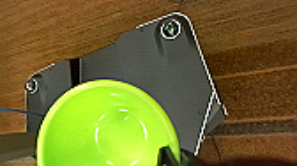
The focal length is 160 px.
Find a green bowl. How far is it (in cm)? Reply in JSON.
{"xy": [106, 127], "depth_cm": 17.1}
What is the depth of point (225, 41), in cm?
56.9
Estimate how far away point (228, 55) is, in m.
0.582
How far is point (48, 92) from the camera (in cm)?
57.2
